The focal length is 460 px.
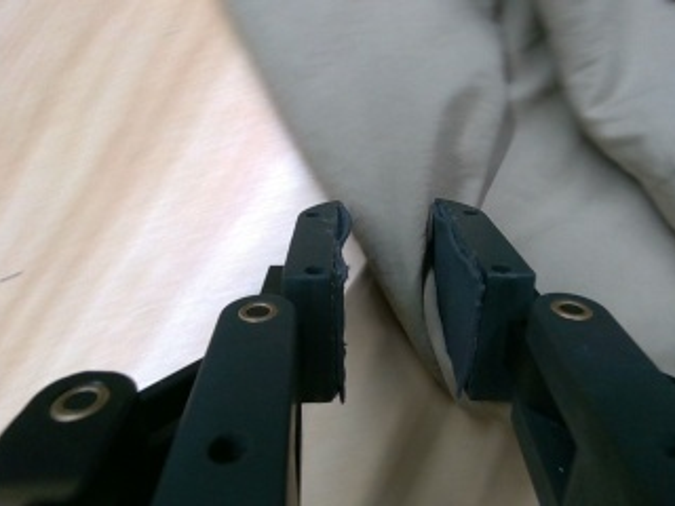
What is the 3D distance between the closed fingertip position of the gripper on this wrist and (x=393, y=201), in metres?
0.01

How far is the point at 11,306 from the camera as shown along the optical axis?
0.13 m

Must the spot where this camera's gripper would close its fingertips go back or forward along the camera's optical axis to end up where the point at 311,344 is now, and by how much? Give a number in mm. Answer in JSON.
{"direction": "back", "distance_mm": 28}

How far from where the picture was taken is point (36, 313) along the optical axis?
12.7 centimetres

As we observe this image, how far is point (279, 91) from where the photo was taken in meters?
0.13

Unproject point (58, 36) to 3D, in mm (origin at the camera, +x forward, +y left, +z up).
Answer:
(164, 98, 76)

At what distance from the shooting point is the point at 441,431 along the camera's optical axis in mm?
94

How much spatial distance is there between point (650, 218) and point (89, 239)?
0.488 ft

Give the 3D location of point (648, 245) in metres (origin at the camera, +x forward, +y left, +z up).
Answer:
(0.104, -0.073, 0.002)

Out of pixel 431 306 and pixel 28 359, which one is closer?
pixel 431 306

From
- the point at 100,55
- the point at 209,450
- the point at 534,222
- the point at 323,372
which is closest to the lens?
the point at 209,450

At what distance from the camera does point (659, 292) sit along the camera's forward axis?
3.93 inches

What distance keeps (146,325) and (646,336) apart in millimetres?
119

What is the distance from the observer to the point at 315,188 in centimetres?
11.5

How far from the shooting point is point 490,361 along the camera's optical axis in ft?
0.27

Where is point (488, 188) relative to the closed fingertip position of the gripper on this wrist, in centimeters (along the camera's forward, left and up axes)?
(0.4, -2.4, 1.8)

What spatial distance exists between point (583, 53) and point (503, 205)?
5.1cm

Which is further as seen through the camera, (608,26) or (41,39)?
(41,39)

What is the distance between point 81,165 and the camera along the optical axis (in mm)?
142

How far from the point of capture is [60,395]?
0.06 m

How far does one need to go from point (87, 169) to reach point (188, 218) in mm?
39

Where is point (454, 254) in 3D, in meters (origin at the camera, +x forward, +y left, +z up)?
(0.091, -0.024, 0.000)

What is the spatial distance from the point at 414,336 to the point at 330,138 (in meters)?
0.06

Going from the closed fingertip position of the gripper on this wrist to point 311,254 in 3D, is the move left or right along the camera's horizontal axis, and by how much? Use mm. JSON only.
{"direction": "left", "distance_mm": 20}

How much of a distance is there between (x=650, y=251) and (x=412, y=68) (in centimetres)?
7.8

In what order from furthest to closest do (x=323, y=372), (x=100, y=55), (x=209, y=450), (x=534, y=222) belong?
(x=100, y=55) > (x=534, y=222) > (x=323, y=372) > (x=209, y=450)

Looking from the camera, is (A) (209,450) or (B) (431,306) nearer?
(A) (209,450)
